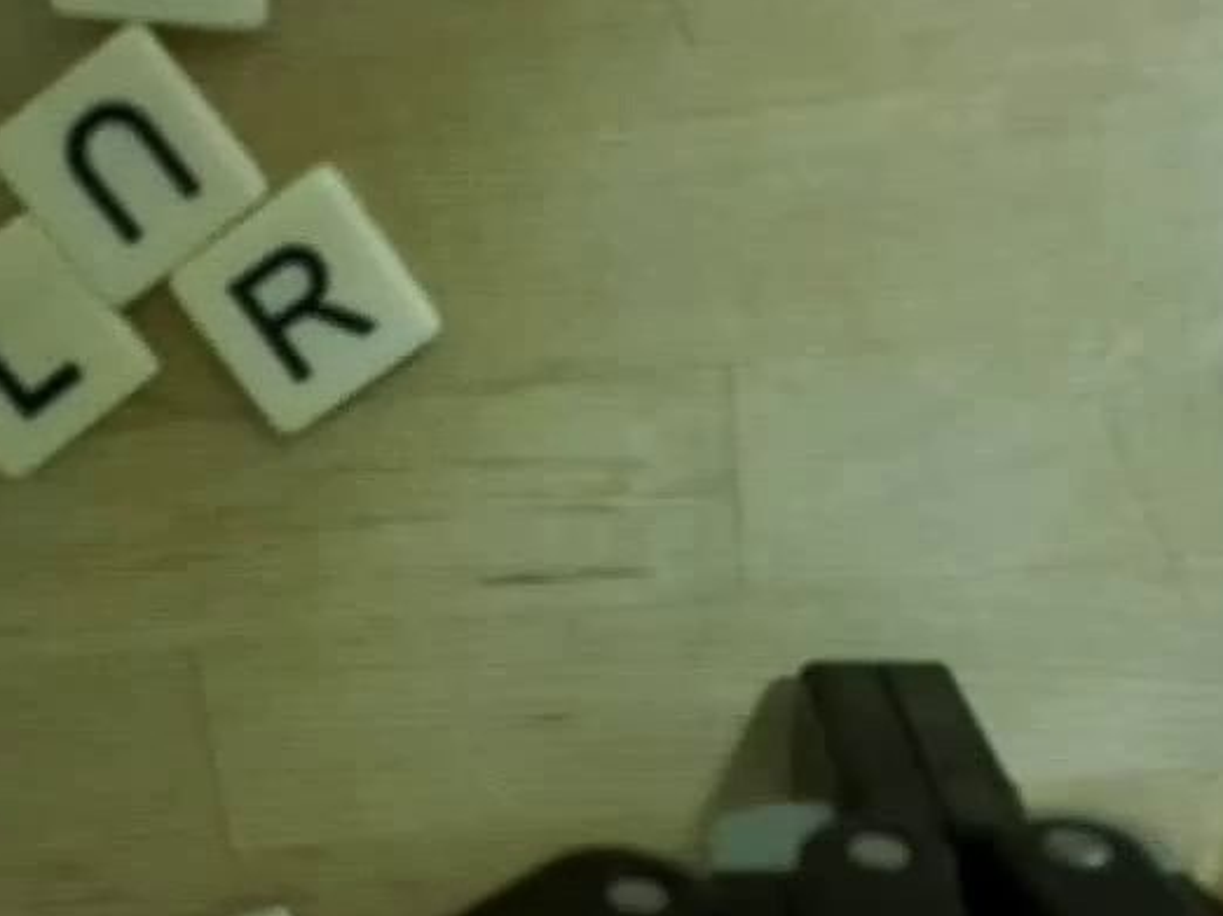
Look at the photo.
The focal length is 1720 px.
- the tile at (298,291) depth estimate: 0.16 m
- the tile at (298,291) width across: 0.02 m
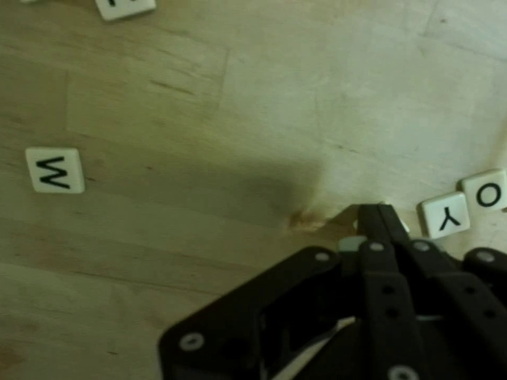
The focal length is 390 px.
- the tile at (445,209) depth estimate: 0.17 m
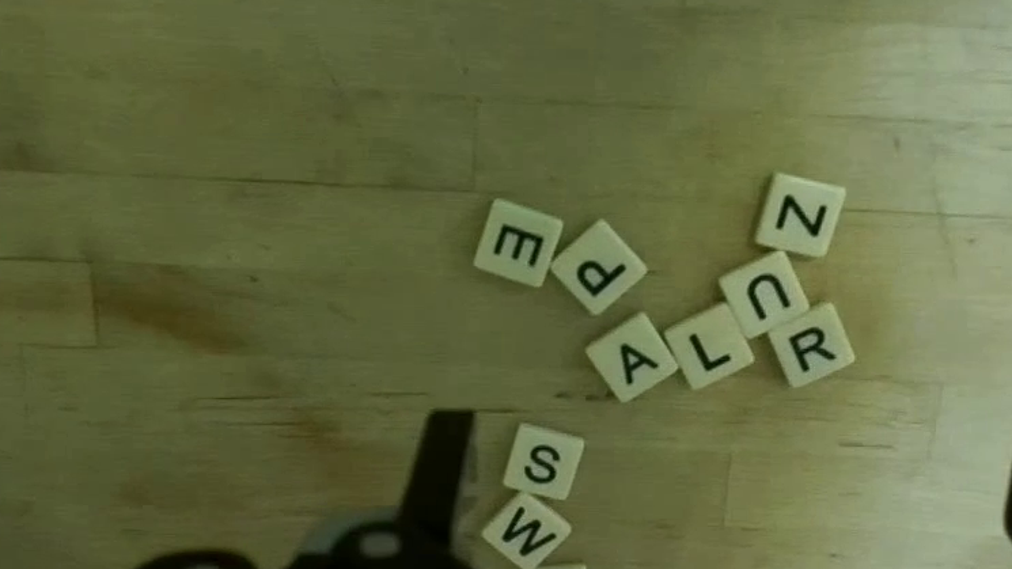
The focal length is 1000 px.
- the tile at (711,346) depth estimate: 0.26 m
